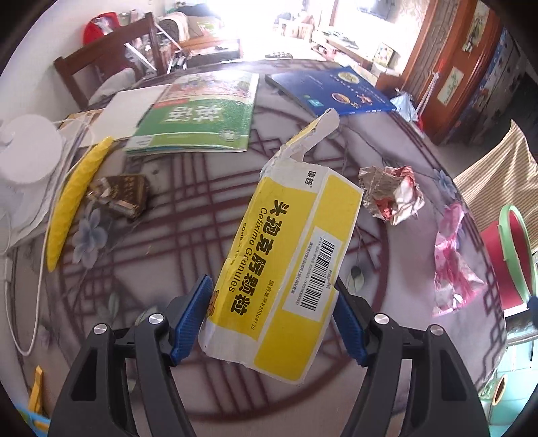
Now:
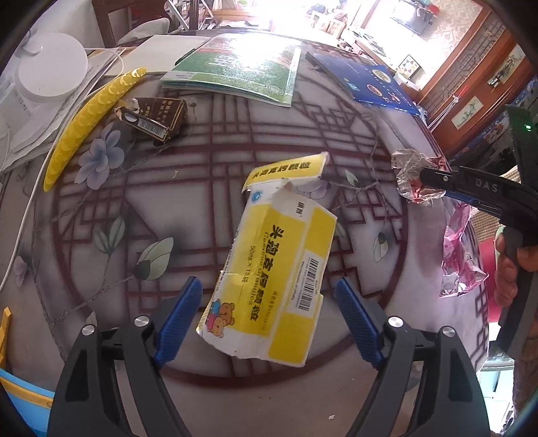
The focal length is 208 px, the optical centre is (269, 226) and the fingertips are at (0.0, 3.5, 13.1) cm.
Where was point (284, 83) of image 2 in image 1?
[239, 124]
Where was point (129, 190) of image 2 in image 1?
[116, 268]
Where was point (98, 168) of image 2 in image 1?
[88, 249]
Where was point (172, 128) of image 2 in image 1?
[138, 205]
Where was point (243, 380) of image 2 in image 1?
[241, 414]
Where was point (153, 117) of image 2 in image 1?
[121, 196]
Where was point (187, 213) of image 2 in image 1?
[164, 284]
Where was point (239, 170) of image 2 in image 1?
[201, 236]
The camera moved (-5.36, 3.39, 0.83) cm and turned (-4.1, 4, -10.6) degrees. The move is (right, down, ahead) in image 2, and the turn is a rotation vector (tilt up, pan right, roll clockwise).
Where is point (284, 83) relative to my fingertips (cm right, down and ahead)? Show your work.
In image 1: (239, 124)
Lens distortion: too large to triangulate
Depth: about 24.8 cm
Right of the camera: about 2.2 cm
Down from the camera: about -20.7 cm
Offset = (right, down, depth) - fingertips = (2.2, -20.7, 24.8) - (0.0, 3.5, 13.1) = (2.2, -24.2, 11.7) cm
Would closing now pinch that exact spot? no
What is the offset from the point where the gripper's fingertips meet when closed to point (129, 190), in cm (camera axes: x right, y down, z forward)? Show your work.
In image 1: (116, 268)
Lens distortion: too large to triangulate
Depth: about 15.8 cm
Right of the camera: about -12.9 cm
Down from the camera: about -3.4 cm
Offset = (right, down, depth) - fingertips = (-12.9, -3.4, 15.8) - (0.0, 3.5, 13.1) = (-12.9, -6.9, 2.7) cm
Would closing now pinch that exact spot? no
